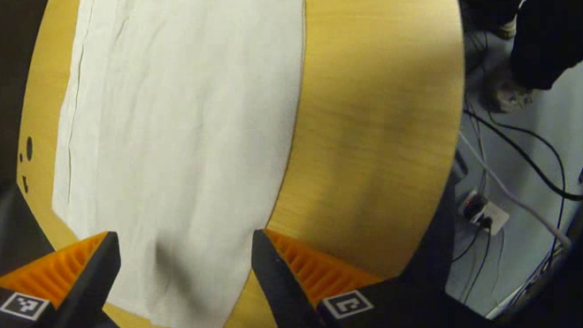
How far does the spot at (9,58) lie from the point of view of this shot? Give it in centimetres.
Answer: 35.5 centimetres
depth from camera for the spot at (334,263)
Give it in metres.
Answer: 0.122 metres
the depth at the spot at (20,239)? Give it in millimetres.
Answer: 474 millimetres
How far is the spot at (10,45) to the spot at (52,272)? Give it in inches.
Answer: 26.7 inches
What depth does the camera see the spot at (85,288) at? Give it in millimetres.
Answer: 78 millimetres
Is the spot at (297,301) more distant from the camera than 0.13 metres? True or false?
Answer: False
